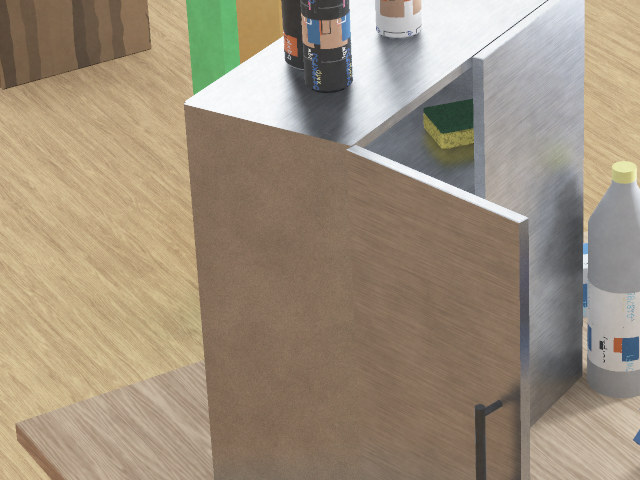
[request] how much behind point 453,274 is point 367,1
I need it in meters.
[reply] Estimated 0.39 meters.
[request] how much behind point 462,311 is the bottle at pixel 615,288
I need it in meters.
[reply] Estimated 0.54 meters.
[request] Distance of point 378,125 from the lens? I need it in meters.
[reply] I'd estimate 2.62 meters.
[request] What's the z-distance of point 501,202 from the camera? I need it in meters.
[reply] I'd say 2.88 meters.
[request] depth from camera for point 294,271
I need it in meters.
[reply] Estimated at 2.71 meters.
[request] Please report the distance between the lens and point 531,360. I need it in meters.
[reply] Its depth is about 3.06 meters.
